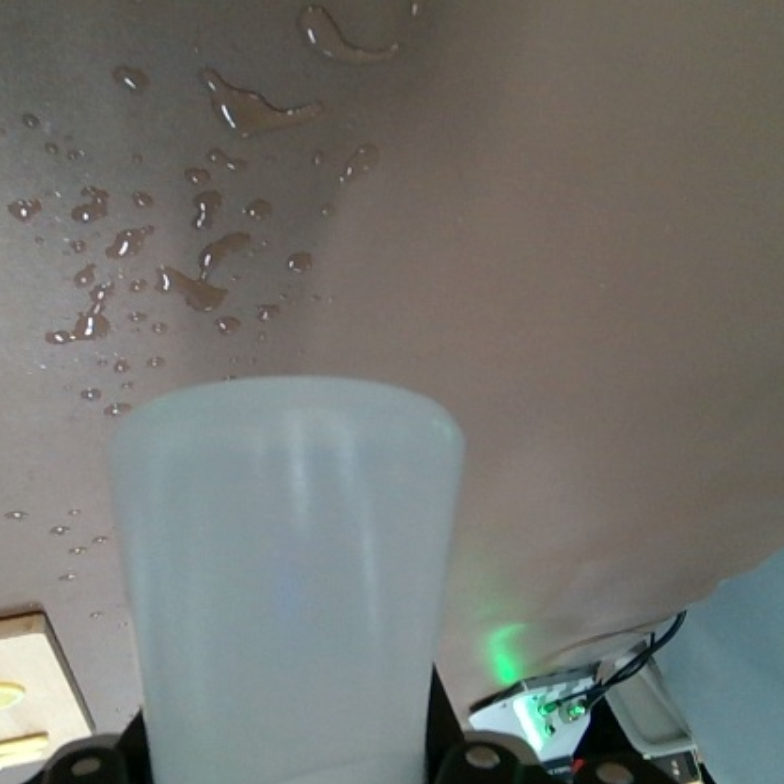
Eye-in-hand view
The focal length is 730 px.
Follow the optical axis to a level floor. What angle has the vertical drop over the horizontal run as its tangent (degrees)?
About 34 degrees.

